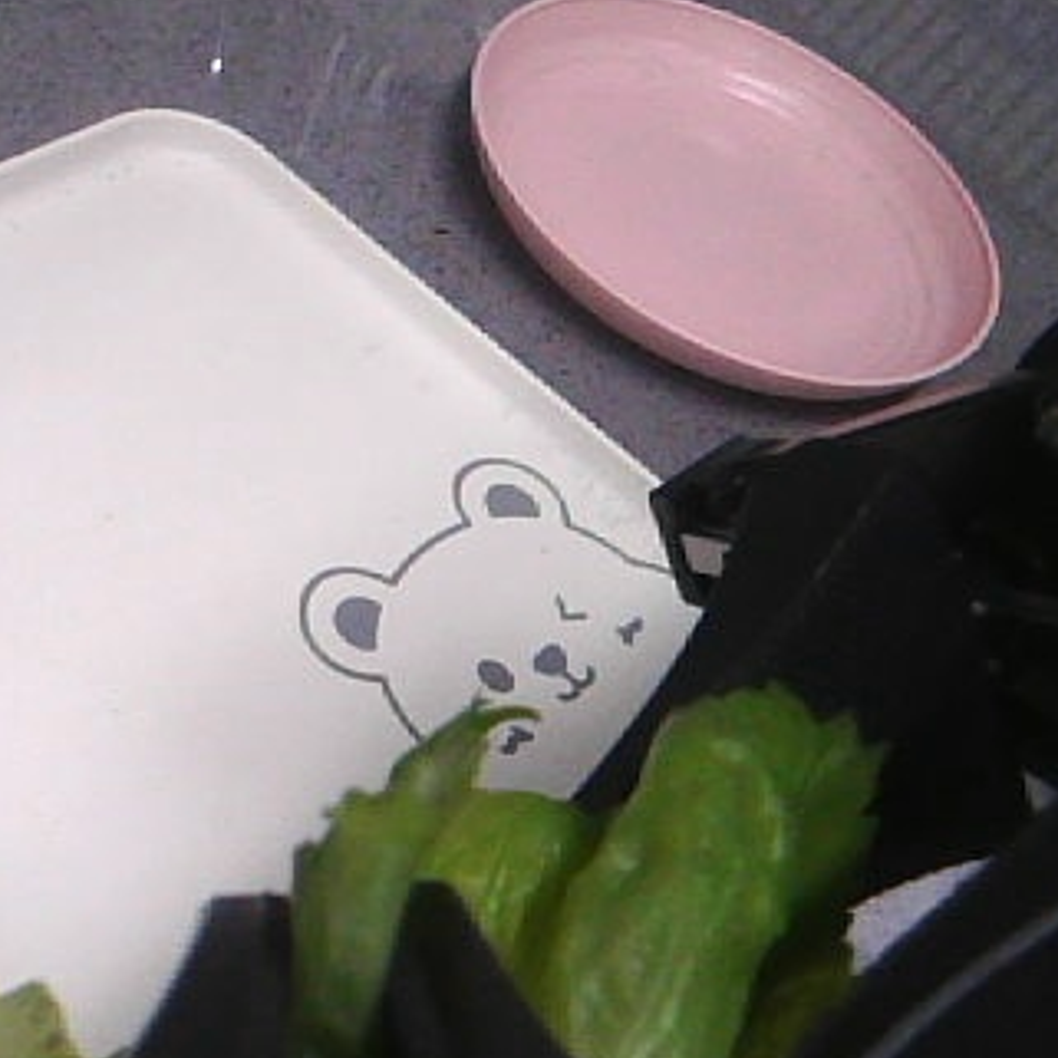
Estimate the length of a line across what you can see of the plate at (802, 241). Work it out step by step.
True size ≈ 19.5 cm
Opposite edges: (479, 56), (980, 343)
Apparent size = sqrt((980 - 479)^2 + (343 - 56)^2) = 577 px
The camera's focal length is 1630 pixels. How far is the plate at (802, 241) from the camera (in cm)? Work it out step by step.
Depth = focal length * true size / apparent size = 1630 * 19.5 / 577 = 55.1 cm
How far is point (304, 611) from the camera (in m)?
0.422
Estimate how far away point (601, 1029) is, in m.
0.135
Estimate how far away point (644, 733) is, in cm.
17.3
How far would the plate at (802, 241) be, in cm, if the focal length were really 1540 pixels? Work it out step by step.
Depth = focal length * true size / apparent size = 1540 * 19.5 / 577 = 52.0 cm
